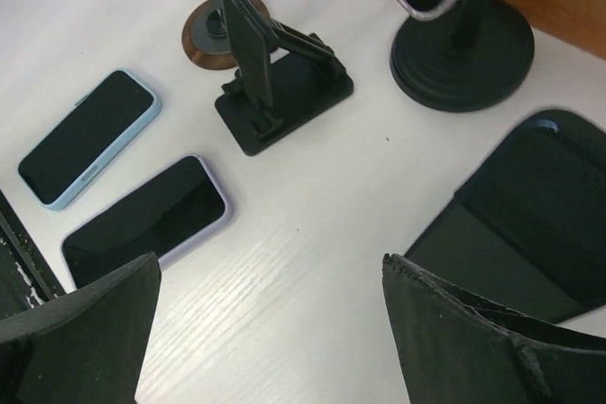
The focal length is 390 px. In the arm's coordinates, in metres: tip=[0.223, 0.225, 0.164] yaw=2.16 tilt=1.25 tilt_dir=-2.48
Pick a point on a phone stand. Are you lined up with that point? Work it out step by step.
Phone stand: at (300, 89)
Going straight down, the gripper lands at: (314, 310)
Offset right in the picture ≈ -0.004 m
Offset up in the picture ≈ 0.190 m
Picture right, in the arm's axes = (cos(yaw), sin(yaw)) = (cos(2.16), sin(2.16)) = (-0.556, 0.831)
Picture up, in the arm's axes = (-sin(yaw), cos(yaw)) = (-0.831, -0.556)
Move = offset right × picture right + offset up × picture up = -0.004 × (-0.556, 0.831) + 0.190 × (-0.831, -0.556) = (-0.156, -0.109) m
Target = tip + move = (0.223, 0.225) + (-0.156, -0.109) = (0.067, 0.116) m
Length of the move = √((-0.156)² + (-0.109)²) = 0.190 m
Lined up (within 0.02 m)? 0.190 ≥ 0.02, so no
